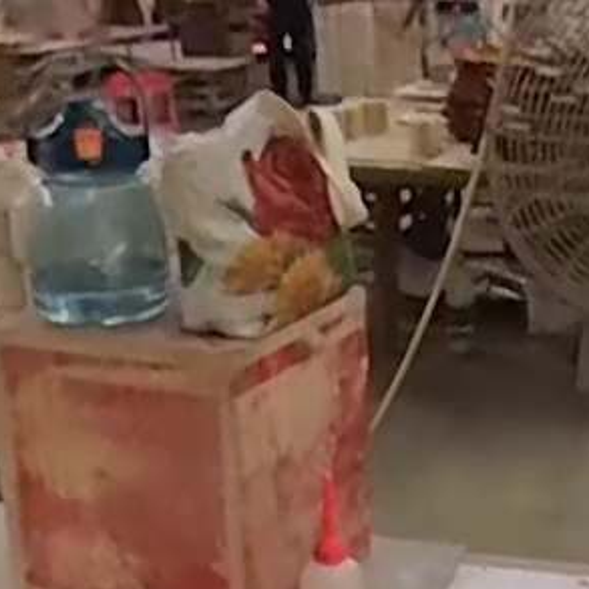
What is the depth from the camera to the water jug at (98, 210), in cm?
99.0
